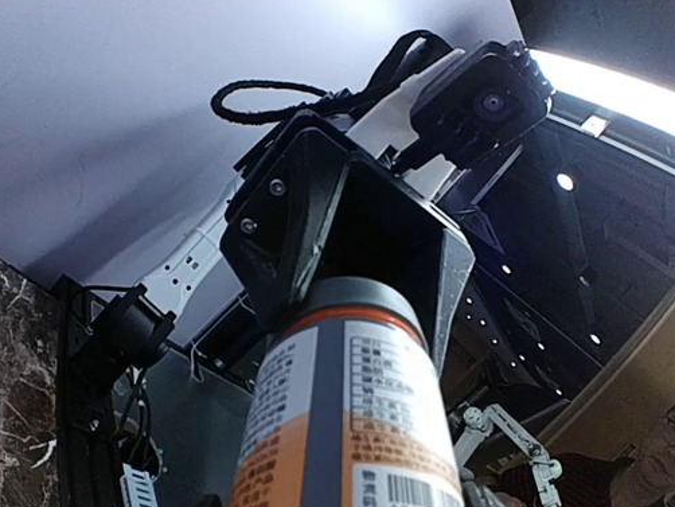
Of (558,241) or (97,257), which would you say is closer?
(97,257)

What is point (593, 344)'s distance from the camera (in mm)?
4535

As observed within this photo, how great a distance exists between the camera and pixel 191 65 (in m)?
0.606

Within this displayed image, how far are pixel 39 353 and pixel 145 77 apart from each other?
39.6 cm

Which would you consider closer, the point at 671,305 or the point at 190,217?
the point at 190,217

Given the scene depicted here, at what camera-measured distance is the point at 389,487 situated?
70mm

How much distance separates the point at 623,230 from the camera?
3.429 m

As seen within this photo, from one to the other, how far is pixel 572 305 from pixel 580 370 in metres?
0.819

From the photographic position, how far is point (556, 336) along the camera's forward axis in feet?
16.824

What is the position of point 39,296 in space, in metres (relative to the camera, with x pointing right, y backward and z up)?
(-0.421, -0.558, -0.057)

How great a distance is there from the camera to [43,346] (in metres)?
0.490

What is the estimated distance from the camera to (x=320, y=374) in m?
0.097

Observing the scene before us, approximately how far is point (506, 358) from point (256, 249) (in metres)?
5.689

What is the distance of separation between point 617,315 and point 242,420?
4.386 m

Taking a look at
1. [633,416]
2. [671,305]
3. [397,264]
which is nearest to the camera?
[397,264]

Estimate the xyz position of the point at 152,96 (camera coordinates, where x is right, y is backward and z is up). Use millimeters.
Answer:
(-264, -601, 227)

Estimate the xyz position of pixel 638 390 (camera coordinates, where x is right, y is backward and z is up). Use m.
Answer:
(1.495, -1.889, -0.667)

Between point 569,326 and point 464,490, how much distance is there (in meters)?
5.479

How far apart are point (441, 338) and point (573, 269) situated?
15.811 feet

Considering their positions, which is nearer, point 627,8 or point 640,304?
point 627,8

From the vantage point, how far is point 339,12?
665 mm

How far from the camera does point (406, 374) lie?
0.101m

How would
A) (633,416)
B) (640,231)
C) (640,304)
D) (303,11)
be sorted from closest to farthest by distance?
(303,11)
(633,416)
(640,231)
(640,304)
